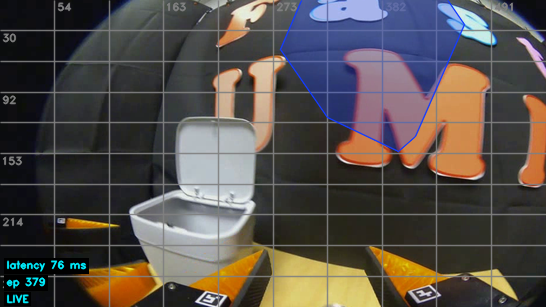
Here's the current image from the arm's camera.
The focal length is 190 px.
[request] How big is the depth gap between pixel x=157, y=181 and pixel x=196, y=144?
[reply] approx. 34.0 cm
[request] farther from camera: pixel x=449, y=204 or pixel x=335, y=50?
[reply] pixel x=335, y=50
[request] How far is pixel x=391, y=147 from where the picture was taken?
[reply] approx. 34.2 cm
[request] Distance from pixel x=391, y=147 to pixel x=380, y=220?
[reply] approx. 20.3 cm
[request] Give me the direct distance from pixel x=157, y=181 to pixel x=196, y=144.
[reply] approx. 52.6 cm
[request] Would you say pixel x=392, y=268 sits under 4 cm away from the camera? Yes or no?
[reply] no
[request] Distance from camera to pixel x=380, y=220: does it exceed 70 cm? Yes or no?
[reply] no
